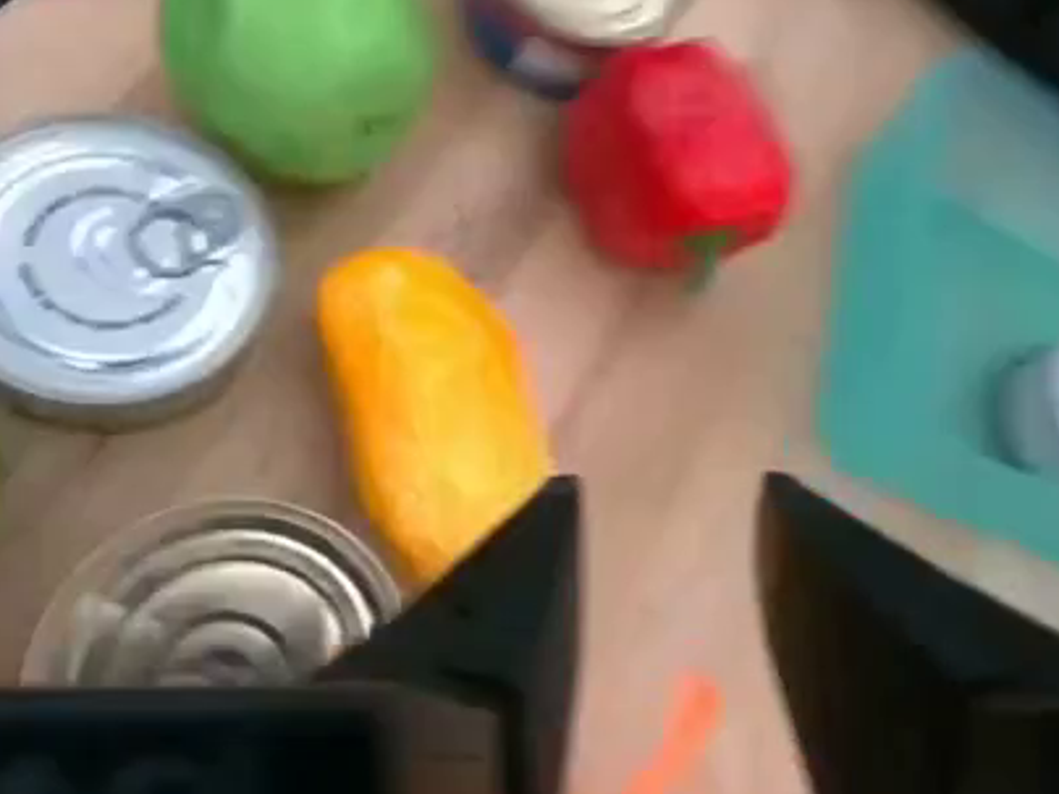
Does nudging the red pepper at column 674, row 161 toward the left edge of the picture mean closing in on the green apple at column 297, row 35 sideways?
yes
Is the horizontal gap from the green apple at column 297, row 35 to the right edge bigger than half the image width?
yes
